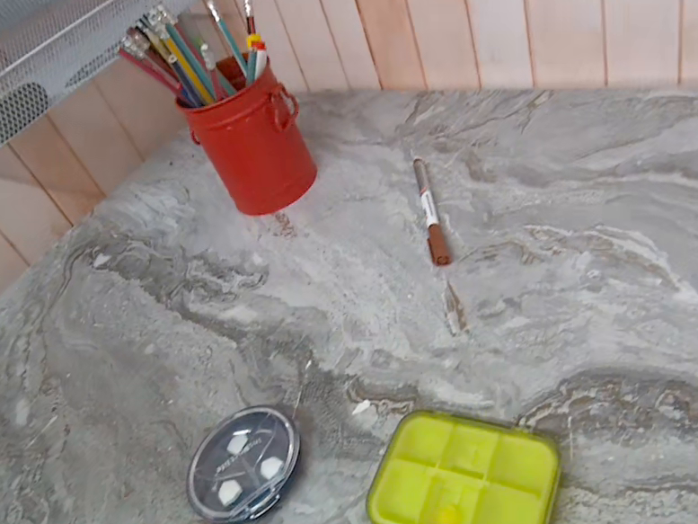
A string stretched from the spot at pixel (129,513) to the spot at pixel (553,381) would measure 29.3 cm.
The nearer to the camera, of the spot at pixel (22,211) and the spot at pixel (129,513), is the spot at pixel (129,513).
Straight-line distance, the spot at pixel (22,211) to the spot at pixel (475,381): 57.8 cm.
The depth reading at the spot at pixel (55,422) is 52.0 cm.
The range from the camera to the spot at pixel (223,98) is 58.4 cm.
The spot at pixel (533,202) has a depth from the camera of 49.1 cm.
